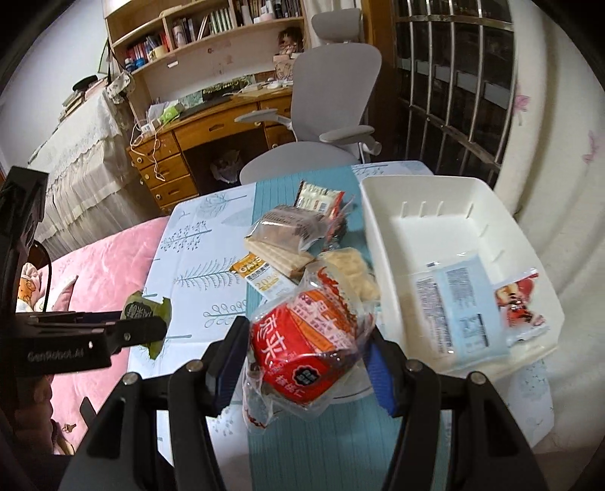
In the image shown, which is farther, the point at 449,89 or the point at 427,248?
the point at 449,89

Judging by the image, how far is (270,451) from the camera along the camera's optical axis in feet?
0.65

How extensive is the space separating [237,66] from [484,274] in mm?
1741

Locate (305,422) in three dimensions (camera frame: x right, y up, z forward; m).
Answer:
(0.002, -0.185, 0.217)

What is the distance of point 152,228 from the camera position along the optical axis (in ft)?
2.25

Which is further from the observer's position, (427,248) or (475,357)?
(427,248)

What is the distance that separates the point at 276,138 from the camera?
113.7 cm

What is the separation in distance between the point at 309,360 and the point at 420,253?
31.7 cm

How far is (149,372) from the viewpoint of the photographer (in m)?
0.27

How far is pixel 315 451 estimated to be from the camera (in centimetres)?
19.3

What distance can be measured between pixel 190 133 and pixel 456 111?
122.2 cm

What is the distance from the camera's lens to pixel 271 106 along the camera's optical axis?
987 millimetres

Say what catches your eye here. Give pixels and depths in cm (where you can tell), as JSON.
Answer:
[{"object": "cracker pack", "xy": [284, 234], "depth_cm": 33.7}, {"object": "white bin", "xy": [378, 234], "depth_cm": 25.7}, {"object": "small red-and-white packet", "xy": [520, 302]}, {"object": "grey office chair", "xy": [329, 124], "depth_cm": 84.4}, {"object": "wooden desk", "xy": [211, 132], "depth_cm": 103.3}, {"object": "pale blue packet", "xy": [459, 314], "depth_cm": 22.5}]

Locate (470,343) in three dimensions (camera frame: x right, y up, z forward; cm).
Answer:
(19.0, -9.5, 20.1)

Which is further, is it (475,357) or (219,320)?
(219,320)

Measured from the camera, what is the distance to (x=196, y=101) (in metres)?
1.21

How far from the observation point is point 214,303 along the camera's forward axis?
334 millimetres

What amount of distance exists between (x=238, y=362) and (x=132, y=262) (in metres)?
0.73
